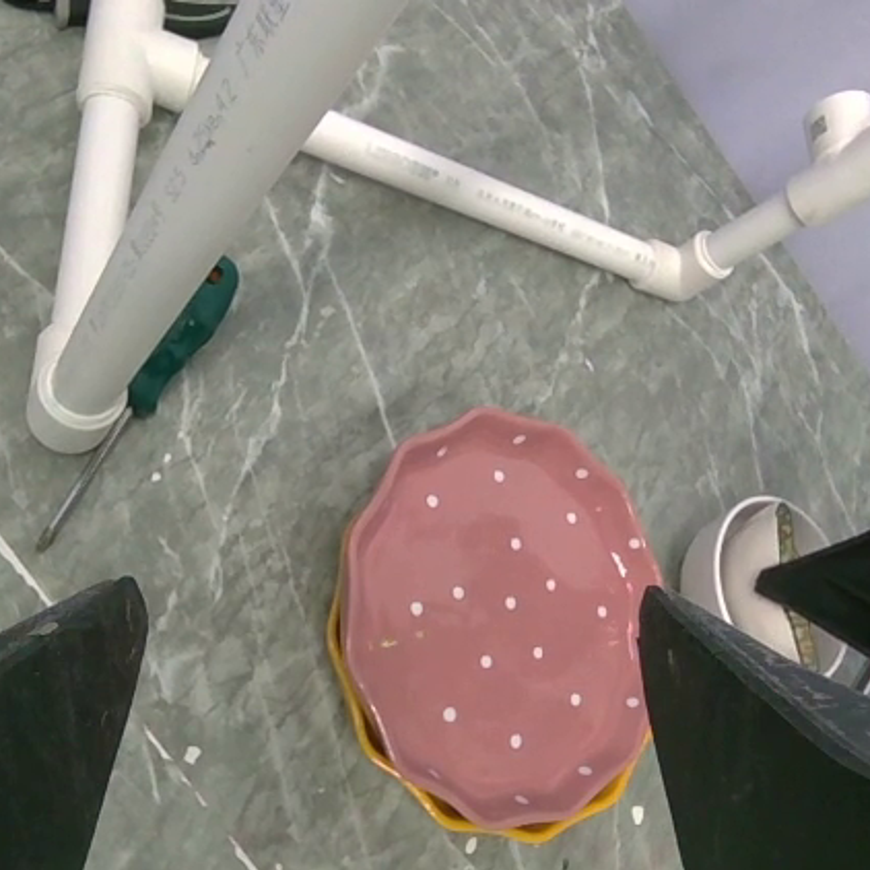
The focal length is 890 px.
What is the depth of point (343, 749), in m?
0.41
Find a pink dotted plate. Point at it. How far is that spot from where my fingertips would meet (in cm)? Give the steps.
Where the fingertips would meet: at (388, 605), depth ≈ 14.9 cm
Pink dotted plate: at (502, 567), depth ≈ 43.6 cm
Forward = object depth - fingertip depth = 43.6 - 14.9 = 28.7 cm
Right of the fingertips ≈ 4.4 cm
Down from the fingertips ≈ 1.6 cm
Distance = sqrt(forward^2 + right^2 + down^2) = sqrt(28.7^2 + 4.4^2 + 1.6^2) = 29.1 cm
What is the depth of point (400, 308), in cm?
49.1
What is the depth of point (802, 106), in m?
0.66
